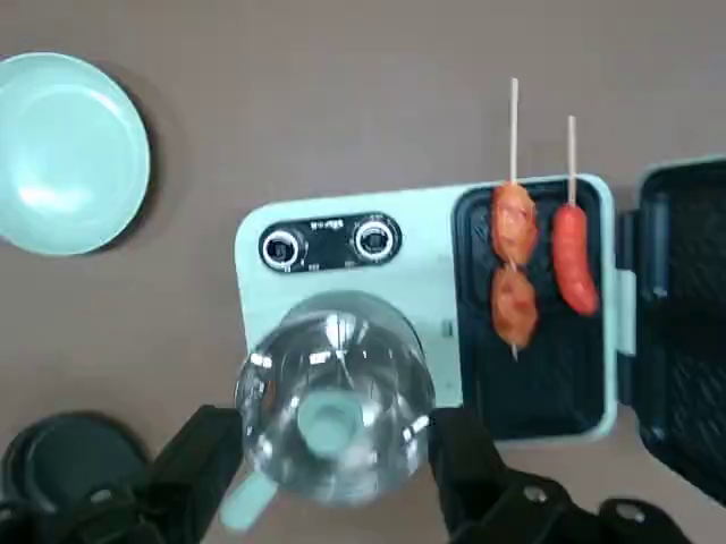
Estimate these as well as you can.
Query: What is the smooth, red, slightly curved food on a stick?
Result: A sausage
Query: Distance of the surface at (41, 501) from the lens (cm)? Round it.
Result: 51 centimetres
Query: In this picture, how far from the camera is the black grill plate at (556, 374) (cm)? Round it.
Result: 42 centimetres
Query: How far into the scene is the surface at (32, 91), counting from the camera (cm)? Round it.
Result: 44 centimetres
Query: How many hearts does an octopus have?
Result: An octopus has three hearts.
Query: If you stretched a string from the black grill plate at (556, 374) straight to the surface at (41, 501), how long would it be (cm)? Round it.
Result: 60 centimetres
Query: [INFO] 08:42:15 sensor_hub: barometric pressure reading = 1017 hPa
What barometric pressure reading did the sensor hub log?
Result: The sensor hub logged a barometric pressure of 1017 hPa.
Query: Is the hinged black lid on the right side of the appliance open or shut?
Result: The hinged lid is open.
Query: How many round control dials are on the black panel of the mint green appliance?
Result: Two dials
